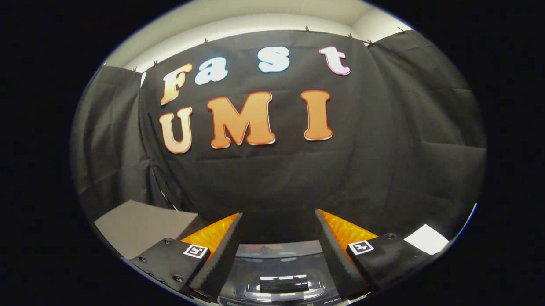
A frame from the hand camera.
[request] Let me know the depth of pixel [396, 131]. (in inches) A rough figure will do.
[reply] 28 inches.
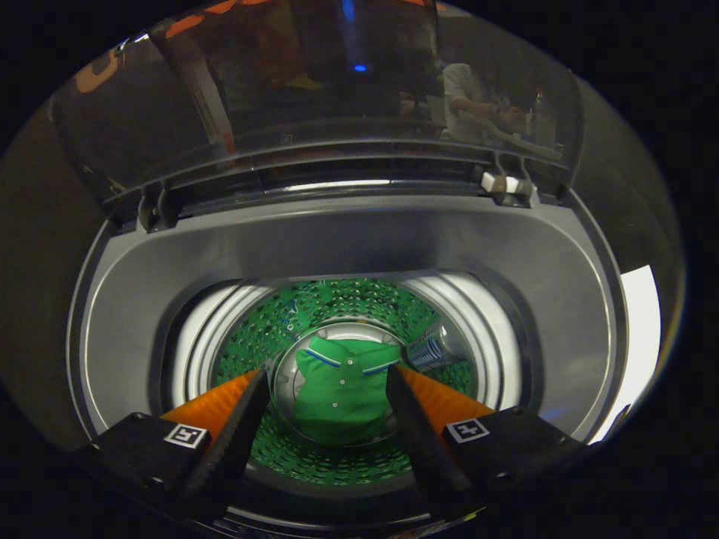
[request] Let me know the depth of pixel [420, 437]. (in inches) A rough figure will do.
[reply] 3 inches.
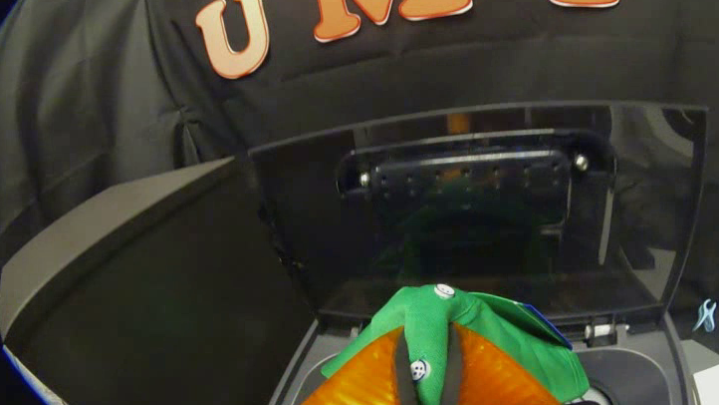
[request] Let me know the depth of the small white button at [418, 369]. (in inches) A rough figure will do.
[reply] 4 inches.
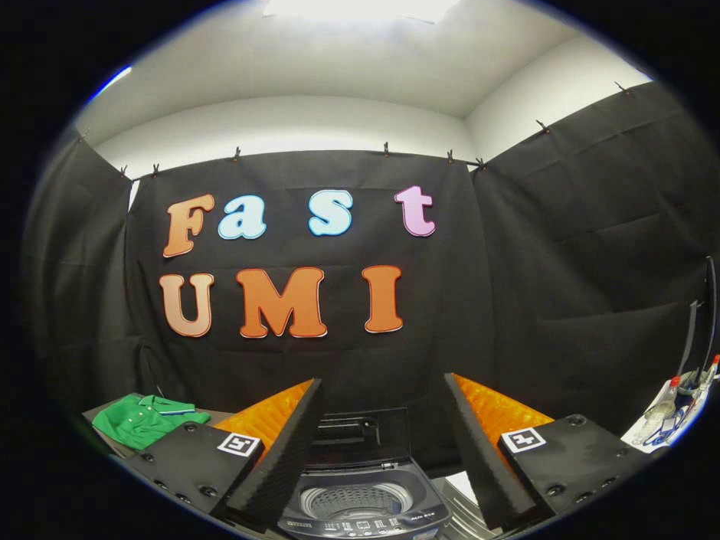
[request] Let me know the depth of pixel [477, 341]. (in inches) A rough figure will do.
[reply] 42 inches.
